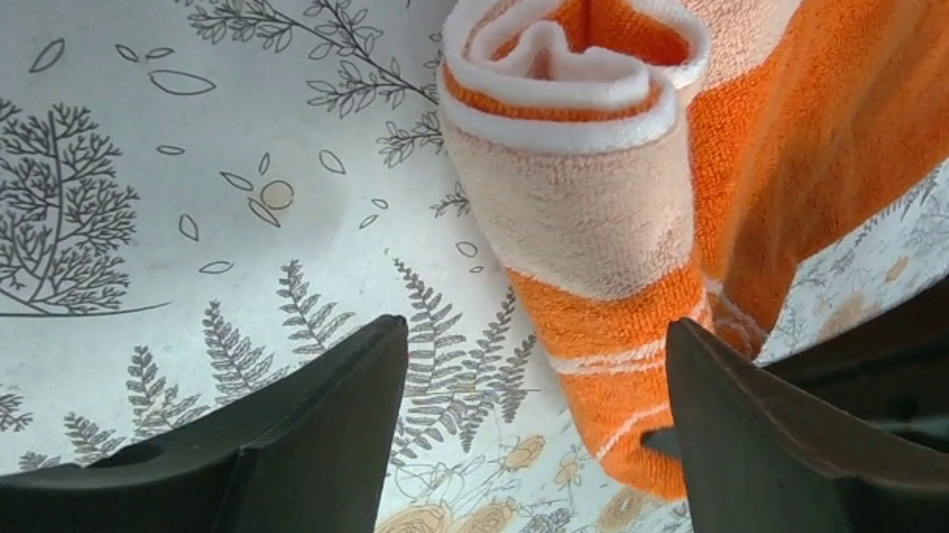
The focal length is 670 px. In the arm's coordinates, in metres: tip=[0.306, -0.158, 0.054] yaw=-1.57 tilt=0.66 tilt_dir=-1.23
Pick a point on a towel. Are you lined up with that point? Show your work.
Towel: at (756, 31)
Going straight down, the gripper lands at: (428, 222)
Offset right in the image ≈ 0.089 m
Offset up in the image ≈ 0.042 m
Image right, in the arm's axes = (cos(yaw), sin(yaw)) = (cos(-1.57), sin(-1.57)) = (0.001, -1.000)
Image up, in the arm's axes = (-sin(yaw), cos(yaw)) = (1.000, 0.001)
Move = offset right · image right + offset up · image up = 0.089 · (0.001, -1.000) + 0.042 · (1.000, 0.001) = (0.042, -0.089) m
New position = tip + move = (0.306, -0.158) + (0.042, -0.089) = (0.348, -0.247) m
Distance to move = √(0.042² + (-0.089)²) = 0.098 m
Lined up (within 0.02 m)? 0.098 ≥ 0.02, so no
